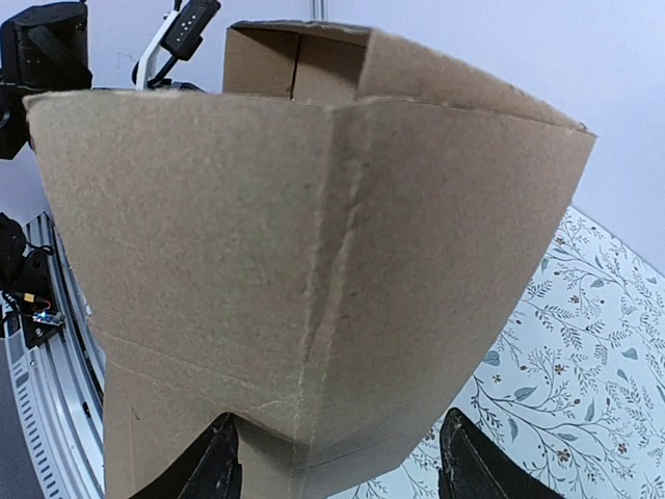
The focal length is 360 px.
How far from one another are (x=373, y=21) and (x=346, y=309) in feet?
2.477

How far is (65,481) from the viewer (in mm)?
262

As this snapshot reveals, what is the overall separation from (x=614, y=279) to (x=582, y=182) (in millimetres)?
172

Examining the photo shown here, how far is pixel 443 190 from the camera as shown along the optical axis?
0.063 metres

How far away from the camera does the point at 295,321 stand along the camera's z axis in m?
0.069

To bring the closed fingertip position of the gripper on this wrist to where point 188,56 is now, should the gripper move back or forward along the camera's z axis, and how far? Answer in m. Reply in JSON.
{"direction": "forward", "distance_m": 0.136}

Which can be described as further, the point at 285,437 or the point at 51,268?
the point at 51,268

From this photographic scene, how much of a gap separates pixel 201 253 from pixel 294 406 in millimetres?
47

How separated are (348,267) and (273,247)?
0.014 m

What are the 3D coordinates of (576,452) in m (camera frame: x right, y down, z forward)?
(0.270, 0.229, 0.284)

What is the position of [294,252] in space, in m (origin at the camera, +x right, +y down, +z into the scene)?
(-0.007, 0.001, 0.060)

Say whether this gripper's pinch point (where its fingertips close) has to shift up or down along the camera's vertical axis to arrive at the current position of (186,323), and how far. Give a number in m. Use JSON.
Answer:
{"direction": "up", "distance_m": 0.035}

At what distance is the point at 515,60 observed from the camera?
0.470 meters

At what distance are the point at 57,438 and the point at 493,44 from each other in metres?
0.850

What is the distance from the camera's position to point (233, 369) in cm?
8.1

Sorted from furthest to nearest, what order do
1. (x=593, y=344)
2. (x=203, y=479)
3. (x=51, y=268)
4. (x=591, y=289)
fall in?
(x=51, y=268) > (x=591, y=289) > (x=593, y=344) > (x=203, y=479)

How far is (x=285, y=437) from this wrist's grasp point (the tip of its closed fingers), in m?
0.016

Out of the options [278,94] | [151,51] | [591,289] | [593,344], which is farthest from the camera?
[591,289]

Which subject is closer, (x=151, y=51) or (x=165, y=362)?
(x=165, y=362)

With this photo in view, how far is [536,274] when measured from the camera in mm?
439

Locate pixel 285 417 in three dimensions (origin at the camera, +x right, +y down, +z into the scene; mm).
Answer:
(-13, 46, 88)

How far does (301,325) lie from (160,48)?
0.252 metres

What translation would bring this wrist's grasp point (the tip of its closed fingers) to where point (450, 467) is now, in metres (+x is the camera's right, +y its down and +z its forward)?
(0.031, 0.008, -0.011)

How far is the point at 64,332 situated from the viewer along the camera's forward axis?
38.9 cm

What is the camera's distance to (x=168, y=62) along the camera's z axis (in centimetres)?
23.1

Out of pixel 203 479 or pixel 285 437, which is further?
pixel 285 437

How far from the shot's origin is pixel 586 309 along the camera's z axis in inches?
15.70
